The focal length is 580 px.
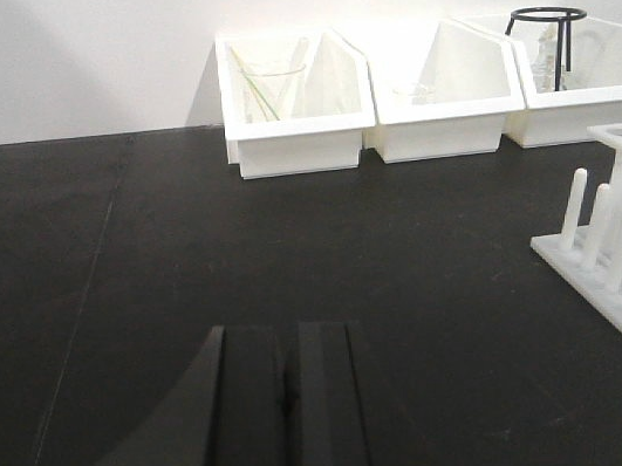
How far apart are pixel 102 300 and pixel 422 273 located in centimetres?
24.7

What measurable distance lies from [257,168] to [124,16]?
0.942ft

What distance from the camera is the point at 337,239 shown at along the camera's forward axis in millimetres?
495

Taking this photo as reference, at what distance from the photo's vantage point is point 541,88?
68.7 centimetres

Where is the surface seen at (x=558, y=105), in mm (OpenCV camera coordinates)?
(257, -133, 610)

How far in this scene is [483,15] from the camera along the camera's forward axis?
0.784 metres

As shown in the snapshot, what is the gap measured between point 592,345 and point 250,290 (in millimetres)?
232

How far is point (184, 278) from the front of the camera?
1.488ft

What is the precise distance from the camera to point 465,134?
0.629 metres

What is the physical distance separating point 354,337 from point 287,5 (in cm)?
70.3

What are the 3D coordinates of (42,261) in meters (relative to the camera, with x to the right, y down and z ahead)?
(-0.231, 0.025, 0.482)

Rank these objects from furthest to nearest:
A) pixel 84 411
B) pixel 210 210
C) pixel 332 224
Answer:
pixel 210 210
pixel 332 224
pixel 84 411

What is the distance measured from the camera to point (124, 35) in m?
0.718

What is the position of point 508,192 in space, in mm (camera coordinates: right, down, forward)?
(190, -39, 560)

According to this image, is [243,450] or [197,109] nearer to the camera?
[243,450]

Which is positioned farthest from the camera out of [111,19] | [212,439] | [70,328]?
[111,19]

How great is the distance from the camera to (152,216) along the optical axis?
0.550 metres

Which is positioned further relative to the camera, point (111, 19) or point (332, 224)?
point (111, 19)

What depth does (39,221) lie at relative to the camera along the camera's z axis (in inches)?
21.51

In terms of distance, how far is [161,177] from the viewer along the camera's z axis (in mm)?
630

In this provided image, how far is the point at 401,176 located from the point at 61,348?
1.217ft

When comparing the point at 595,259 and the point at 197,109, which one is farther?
the point at 197,109

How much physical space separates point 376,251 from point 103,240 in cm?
24.6
